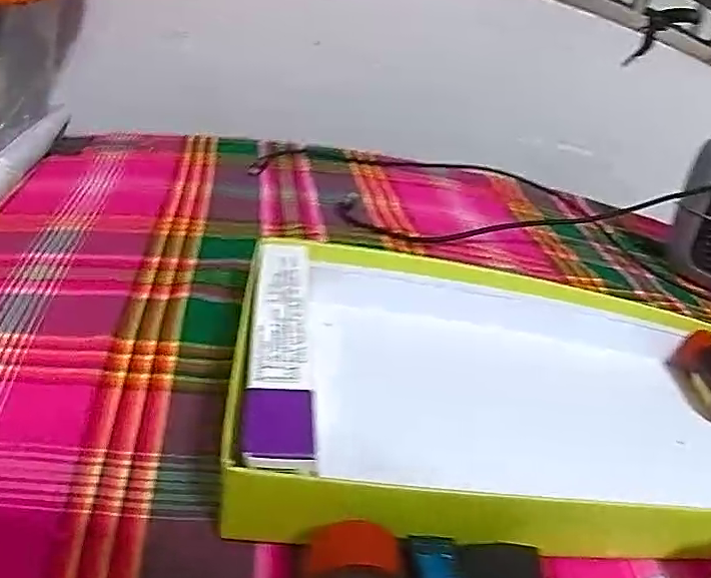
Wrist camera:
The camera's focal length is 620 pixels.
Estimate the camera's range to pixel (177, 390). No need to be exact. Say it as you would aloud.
twenty-four centimetres
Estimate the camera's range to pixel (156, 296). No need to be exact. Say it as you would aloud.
thirty centimetres
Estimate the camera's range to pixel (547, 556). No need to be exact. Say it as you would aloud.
twenty centimetres
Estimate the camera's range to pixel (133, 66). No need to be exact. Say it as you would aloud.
sixty-three centimetres
